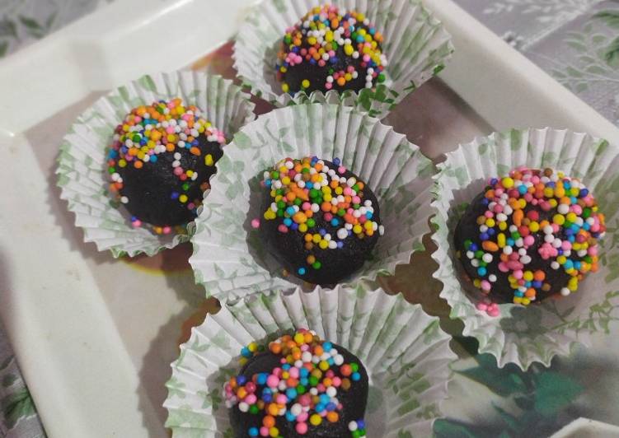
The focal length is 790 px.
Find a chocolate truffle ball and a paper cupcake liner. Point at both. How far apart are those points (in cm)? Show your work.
Chocolate truffle ball: pixel (530, 235), depth ≈ 17.0 cm
Paper cupcake liner: pixel (336, 319), depth ≈ 17.4 cm
Gap in the image plane ≈ 4.5 cm
Depth gap = 17.4 - 17.0 = 0.4 cm
Total distance = √(gap in the image plane² + depth gap²) = √(4.5² + 0.4²) = 4.5 cm
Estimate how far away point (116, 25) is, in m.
0.225
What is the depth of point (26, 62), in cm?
21.9
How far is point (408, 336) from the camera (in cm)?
16.8
